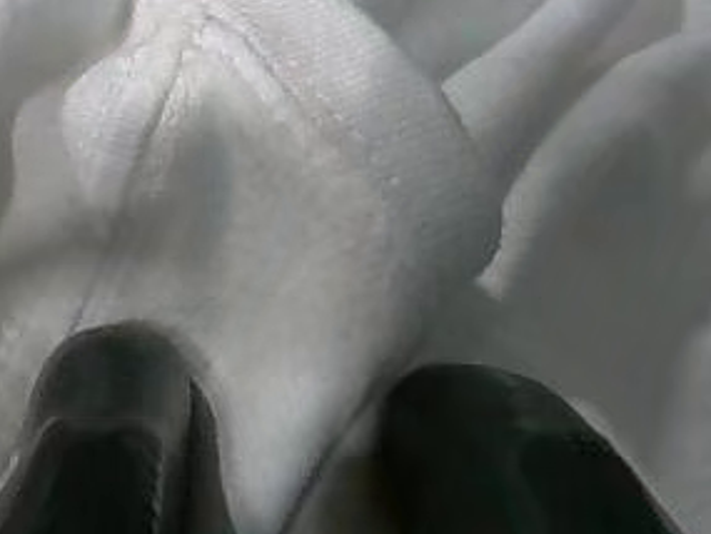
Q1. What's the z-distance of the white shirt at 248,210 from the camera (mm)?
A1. 97 mm.

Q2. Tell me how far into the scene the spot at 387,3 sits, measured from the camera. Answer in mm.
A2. 120 mm.

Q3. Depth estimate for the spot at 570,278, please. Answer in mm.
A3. 123 mm.

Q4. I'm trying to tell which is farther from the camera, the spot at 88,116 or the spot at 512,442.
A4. The spot at 88,116.

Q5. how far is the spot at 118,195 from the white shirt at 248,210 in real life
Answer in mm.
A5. 13 mm.

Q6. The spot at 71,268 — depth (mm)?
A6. 99 mm.

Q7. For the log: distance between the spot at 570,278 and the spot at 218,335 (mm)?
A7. 47 mm.

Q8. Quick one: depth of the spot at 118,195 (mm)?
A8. 100 mm.

